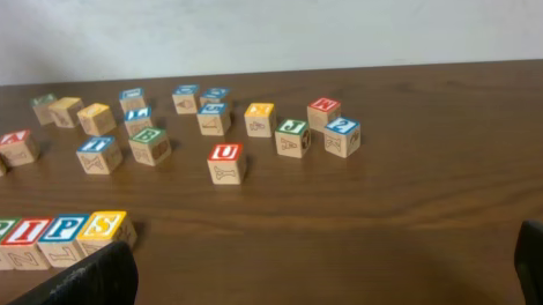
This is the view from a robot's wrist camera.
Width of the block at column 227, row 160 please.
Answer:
~0.036 meters
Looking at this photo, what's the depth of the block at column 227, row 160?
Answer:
~0.369 meters
